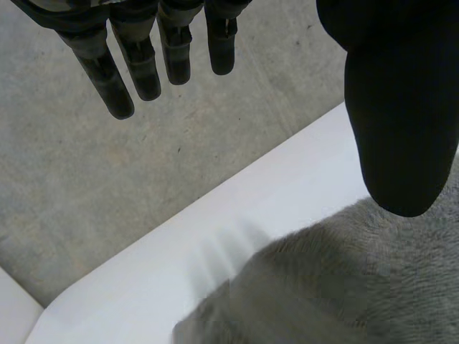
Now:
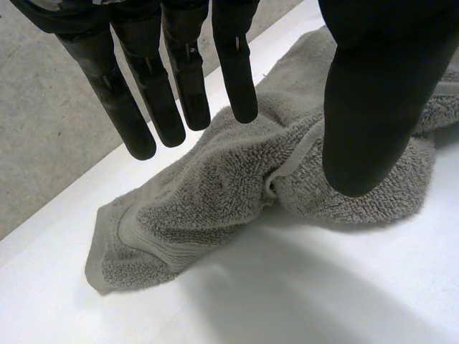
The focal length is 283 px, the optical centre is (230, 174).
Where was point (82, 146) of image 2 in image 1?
[201, 167]
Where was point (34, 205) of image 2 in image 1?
[140, 229]
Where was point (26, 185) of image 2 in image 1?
[136, 204]
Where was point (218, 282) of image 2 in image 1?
out of view
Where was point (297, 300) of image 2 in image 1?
out of view
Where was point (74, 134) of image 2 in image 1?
[195, 152]
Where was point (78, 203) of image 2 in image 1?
[195, 240]
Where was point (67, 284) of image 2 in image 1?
out of view
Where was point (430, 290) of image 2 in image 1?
out of view
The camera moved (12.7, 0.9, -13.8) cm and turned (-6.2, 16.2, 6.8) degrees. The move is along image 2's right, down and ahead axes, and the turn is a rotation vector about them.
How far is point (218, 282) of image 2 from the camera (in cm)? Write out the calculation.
Same point in image 1: out of view, so can't triangulate
Estimated depth ≈ 21.1 cm
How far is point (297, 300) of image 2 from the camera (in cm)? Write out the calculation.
Same point in image 1: out of view, so can't triangulate
Estimated depth ≈ 17.1 cm
